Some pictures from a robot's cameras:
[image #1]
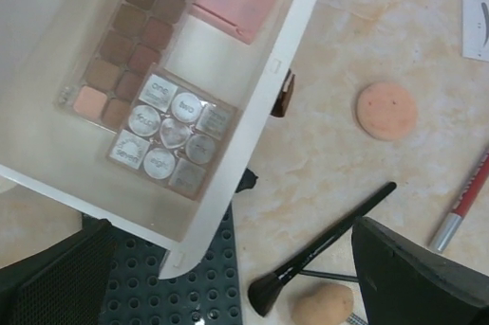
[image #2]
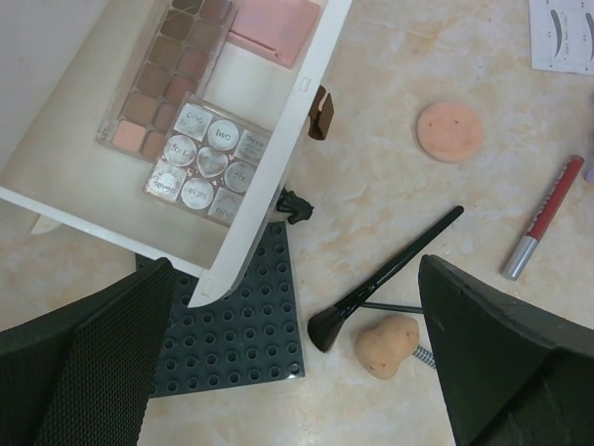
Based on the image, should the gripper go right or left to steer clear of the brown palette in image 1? right
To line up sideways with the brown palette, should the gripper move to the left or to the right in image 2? left
